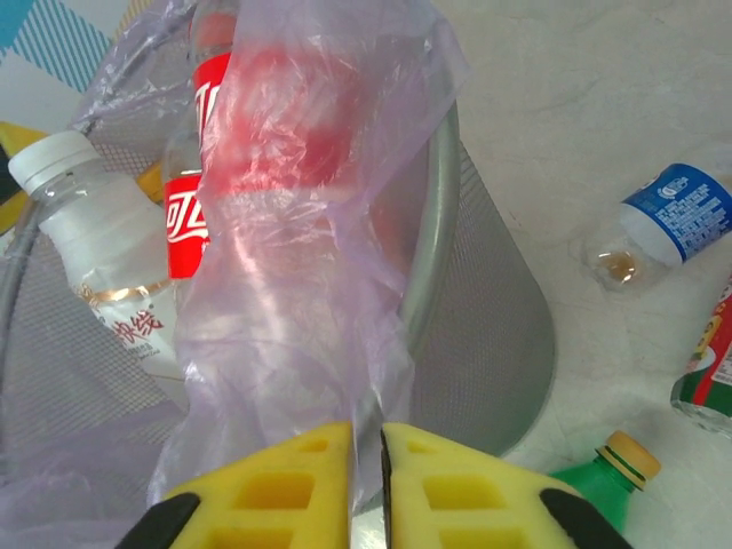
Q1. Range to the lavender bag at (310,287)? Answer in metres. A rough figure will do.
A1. 0.12m.

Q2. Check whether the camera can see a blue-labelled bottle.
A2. Yep.

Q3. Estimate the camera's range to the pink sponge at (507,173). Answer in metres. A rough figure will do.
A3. I don't see any pink sponge in this image.

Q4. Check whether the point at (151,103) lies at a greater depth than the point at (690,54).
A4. Nope.

